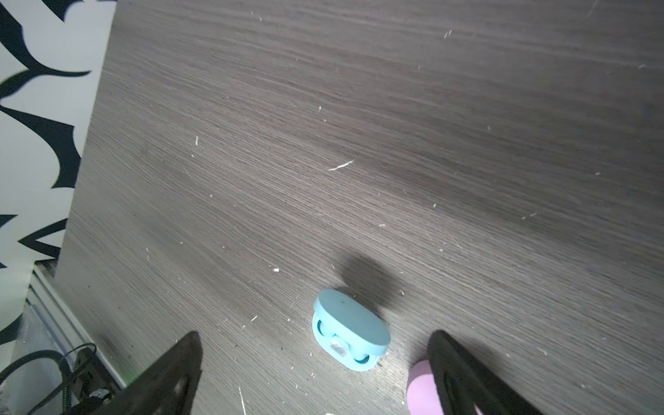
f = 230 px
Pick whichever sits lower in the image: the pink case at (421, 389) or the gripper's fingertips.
the pink case at (421, 389)
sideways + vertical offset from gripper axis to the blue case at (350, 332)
2 centimetres right, 5 centimetres down
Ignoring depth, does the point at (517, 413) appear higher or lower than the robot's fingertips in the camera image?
lower
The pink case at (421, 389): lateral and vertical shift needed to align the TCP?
7 centimetres right, 9 centimetres down
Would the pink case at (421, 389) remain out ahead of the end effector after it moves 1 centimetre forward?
yes
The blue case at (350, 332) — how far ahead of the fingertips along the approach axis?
4 centimetres
